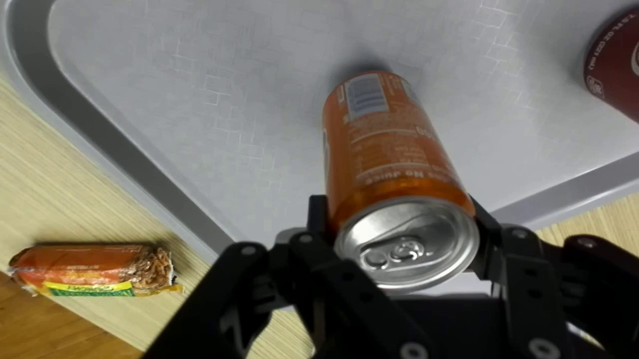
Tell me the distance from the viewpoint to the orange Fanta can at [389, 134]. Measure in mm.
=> Roughly 141 millimetres.
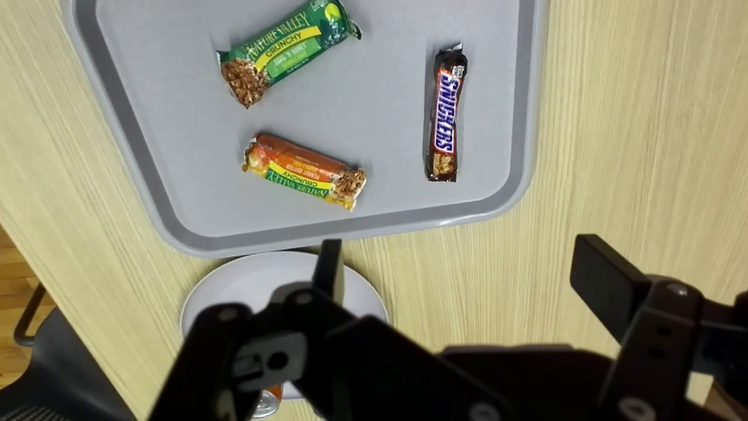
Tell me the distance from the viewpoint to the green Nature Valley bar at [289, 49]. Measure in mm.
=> Roughly 373 millimetres.
